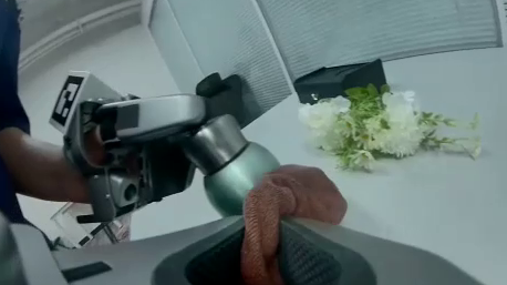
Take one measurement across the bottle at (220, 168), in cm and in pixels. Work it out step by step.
True size ~ 5.2 cm
Opposite edges: (205, 186), (247, 141)
Size in the image = sqrt((247 - 205)**2 + (186 - 141)**2) = 62 px
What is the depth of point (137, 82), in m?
2.220
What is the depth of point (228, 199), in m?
0.128
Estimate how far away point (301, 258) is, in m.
0.074
